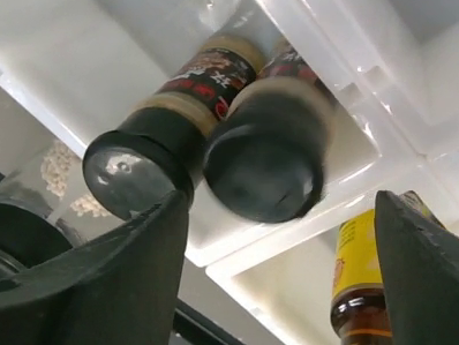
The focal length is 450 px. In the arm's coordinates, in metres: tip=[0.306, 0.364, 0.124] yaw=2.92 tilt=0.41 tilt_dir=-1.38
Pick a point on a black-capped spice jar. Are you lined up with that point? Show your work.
Black-capped spice jar: pixel (150, 157)
Spot straight below the gripper: (281, 200)
Offset right in the image ≈ -0.043 m
Offset up in the image ≈ 0.013 m
Image right, in the arm's axes = (cos(yaw), sin(yaw)) = (cos(2.92), sin(2.92)) = (-0.976, 0.220)
Image up, in the arm's axes = (-sin(yaw), cos(yaw)) = (-0.220, -0.976)
Move = offset right × image right + offset up × image up = -0.043 × (-0.976, 0.220) + 0.013 × (-0.220, -0.976) = (0.039, -0.022) m
Goal = tip + move = (0.306, 0.364) + (0.039, -0.022) = (0.345, 0.342) m
Length of the move = √(0.039² + (-0.022)²) = 0.045 m
Lined up (within 0.02 m)? 0.045 ≥ 0.02, so no
